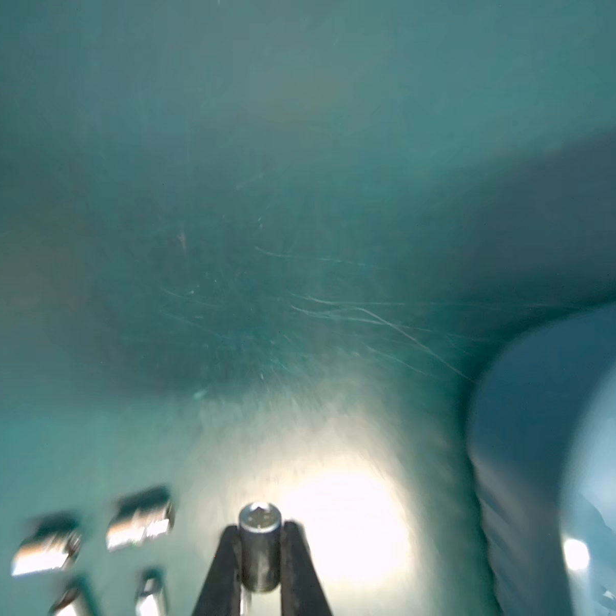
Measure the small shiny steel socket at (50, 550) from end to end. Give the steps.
Actual span ≈ 2.6 cm
Endpoints: (14, 556), (79, 547)
Apparent span = sqrt((79 - 14)^2 + (556 - 547)^2) = 66 px
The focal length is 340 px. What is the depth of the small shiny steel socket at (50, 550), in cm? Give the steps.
Depth = focal length * actual span / apparent span = 340 * 2.6 / 66 = 13.4 cm
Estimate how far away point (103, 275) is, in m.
0.139
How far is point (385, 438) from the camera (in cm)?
14.7
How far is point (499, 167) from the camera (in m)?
0.138
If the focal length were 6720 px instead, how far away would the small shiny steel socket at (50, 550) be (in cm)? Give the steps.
Depth = focal length * actual span / apparent span = 6720 * 2.6 / 66 = 264.7 cm
